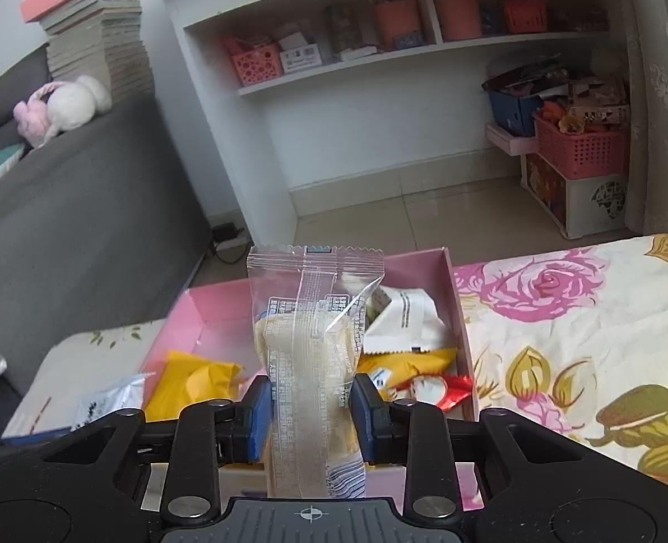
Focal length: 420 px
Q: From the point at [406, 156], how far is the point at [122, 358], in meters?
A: 1.001 m.
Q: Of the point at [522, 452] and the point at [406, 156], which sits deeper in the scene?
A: The point at [406, 156].
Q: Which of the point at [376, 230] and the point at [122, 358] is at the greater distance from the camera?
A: The point at [376, 230].
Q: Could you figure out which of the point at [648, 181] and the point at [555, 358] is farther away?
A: The point at [648, 181].
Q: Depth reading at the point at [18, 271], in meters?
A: 0.503 m.
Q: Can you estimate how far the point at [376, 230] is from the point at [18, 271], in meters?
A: 0.864 m.
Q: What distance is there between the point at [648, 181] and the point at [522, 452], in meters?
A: 0.838 m.
